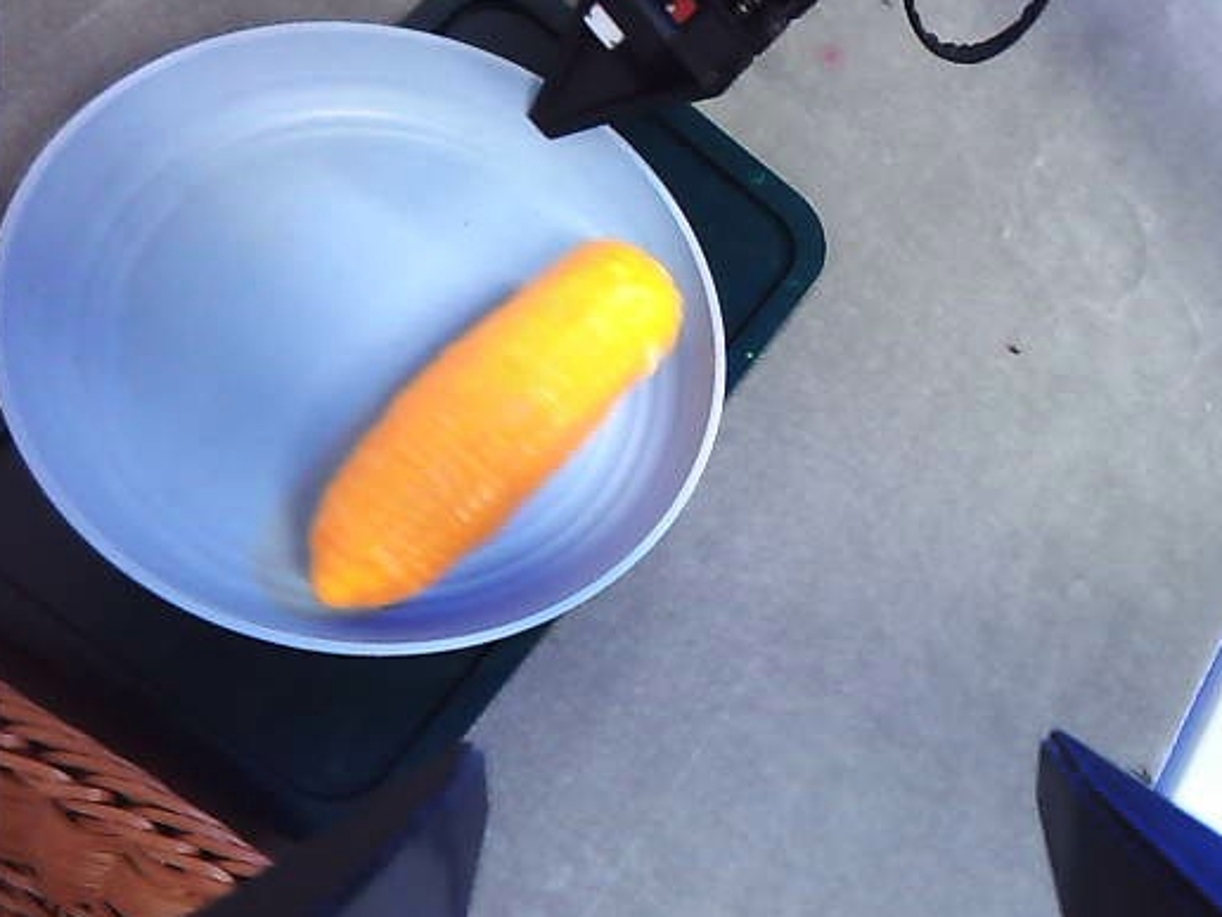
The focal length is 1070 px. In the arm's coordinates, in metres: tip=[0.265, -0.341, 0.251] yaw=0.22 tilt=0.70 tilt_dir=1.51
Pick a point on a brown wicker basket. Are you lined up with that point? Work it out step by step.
Brown wicker basket: at (103, 856)
Going straight down, the gripper lands at: (606, 826)
Error right in the picture ≈ -0.125 m
Error up in the picture ≈ -0.008 m
Picture right, in the arm's axes = (cos(yaw), sin(yaw)) = (cos(0.22), sin(0.22)) = (0.976, 0.218)
Picture up, in the arm's axes = (-sin(yaw), cos(yaw)) = (-0.218, 0.976)
Move = error right * picture right + error up * picture up = -0.125 * (0.976, 0.218) + (-0.008) * (-0.218, 0.976) = (-0.120, -0.035) m
Target = tip + move = (0.265, -0.341) + (-0.120, -0.035) = (0.145, -0.376) m
Length of the move = sqrt((-0.120)^2 + (-0.035)^2) = 0.125 m
Lined up (within 0.02 m)? 0.125 >= 0.02, so no
